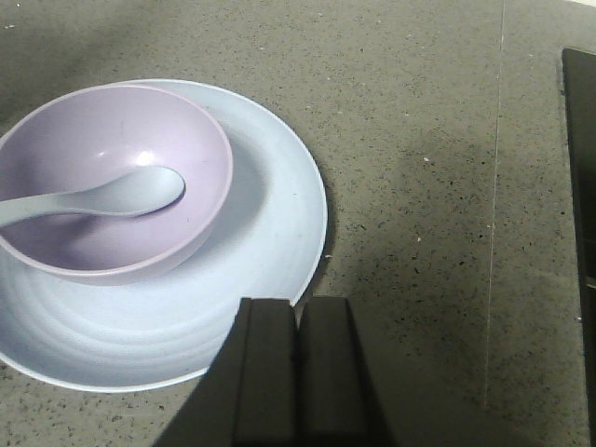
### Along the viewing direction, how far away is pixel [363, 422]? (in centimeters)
Approx. 7.5 centimeters.

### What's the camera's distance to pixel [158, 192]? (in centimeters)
Approx. 30.1 centimeters.

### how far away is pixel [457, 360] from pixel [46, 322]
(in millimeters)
Approx. 234 millimeters.

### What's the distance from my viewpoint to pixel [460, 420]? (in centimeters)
Approx. 6.7 centimeters.

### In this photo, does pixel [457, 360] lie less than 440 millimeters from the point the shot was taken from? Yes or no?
Yes.

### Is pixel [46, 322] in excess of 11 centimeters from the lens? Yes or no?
Yes.

